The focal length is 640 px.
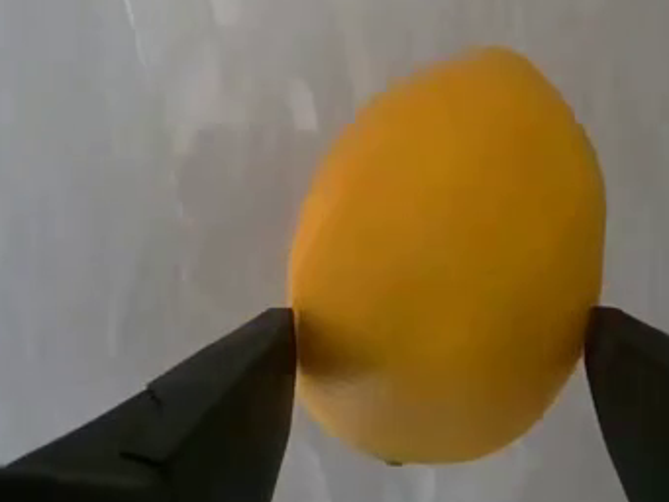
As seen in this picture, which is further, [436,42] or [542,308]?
[436,42]

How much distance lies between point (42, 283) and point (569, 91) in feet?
0.425

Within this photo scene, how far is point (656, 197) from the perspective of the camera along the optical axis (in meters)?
0.158

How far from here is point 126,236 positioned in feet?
0.469

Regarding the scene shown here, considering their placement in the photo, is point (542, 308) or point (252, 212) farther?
point (252, 212)

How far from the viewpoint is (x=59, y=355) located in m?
0.144

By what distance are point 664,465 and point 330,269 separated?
0.056m

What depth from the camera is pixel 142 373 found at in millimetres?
147

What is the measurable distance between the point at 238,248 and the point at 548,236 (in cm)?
7.2

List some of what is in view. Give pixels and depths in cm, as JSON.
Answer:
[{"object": "lone lemon", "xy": [450, 281], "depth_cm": 10.0}]

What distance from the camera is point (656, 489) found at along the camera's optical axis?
0.264 feet

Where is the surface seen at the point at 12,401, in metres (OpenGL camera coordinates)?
(-0.069, -0.032, -0.144)

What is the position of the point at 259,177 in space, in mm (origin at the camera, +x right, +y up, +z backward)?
(-16, 17, -145)

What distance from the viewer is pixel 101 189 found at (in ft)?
0.464

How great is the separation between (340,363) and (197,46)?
78 mm

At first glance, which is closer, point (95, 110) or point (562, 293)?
point (562, 293)

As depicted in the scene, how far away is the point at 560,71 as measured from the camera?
0.151 m

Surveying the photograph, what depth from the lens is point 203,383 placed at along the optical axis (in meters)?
0.077
